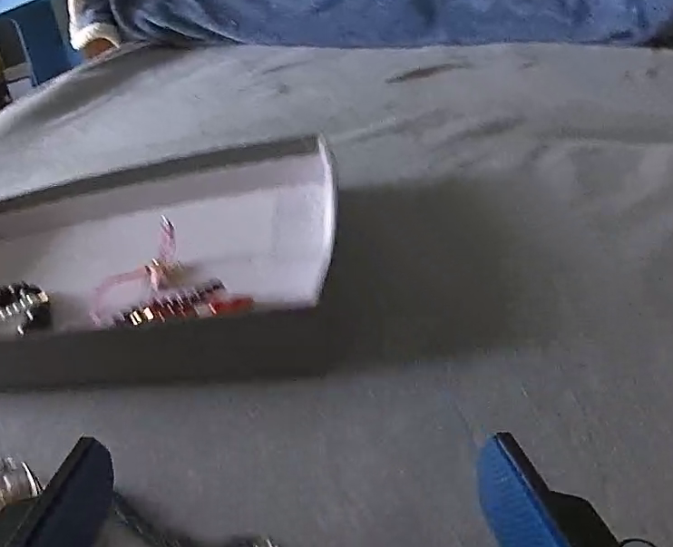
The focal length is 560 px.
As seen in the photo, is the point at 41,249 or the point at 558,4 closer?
the point at 41,249

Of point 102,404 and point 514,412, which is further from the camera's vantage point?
point 102,404

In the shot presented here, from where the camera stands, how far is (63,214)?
1.307ft

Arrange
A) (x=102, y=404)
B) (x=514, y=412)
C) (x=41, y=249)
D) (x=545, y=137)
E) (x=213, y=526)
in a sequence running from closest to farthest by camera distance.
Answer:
(x=213, y=526), (x=514, y=412), (x=102, y=404), (x=41, y=249), (x=545, y=137)

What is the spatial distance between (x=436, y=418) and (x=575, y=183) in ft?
0.738

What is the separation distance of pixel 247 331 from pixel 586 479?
0.464ft

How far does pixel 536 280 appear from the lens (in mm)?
269

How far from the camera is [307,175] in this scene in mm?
383

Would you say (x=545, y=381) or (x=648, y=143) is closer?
(x=545, y=381)

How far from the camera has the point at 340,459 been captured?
7.68 inches

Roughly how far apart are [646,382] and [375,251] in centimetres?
16.4

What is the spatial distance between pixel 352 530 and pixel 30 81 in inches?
84.10

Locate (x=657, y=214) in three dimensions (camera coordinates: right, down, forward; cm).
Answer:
(19.9, -3.8, 30.4)

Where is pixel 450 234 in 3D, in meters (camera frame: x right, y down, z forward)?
(0.066, -0.023, 0.319)

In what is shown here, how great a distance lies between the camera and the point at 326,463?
195mm

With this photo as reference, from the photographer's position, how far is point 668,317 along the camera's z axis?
229mm

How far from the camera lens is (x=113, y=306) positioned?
0.300 metres

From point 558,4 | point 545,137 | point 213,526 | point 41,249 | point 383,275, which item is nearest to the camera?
point 213,526

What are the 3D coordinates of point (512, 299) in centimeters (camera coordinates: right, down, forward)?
(8.5, 1.2, 26.0)

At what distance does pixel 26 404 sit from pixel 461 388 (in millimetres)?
203

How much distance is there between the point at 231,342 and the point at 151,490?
0.069 m

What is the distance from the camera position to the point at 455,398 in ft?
0.696

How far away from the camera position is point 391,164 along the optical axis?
415 millimetres
